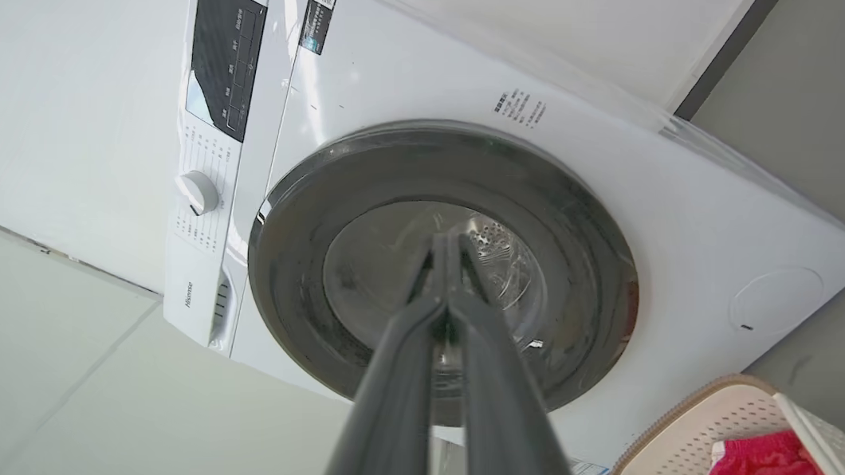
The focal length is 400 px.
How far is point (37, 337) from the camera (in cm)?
111.8
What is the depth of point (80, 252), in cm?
138.0
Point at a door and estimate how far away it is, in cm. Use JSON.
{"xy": [571, 258], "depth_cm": 44.6}
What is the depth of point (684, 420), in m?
0.50
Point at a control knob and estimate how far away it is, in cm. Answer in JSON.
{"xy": [199, 191], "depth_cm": 48.7}
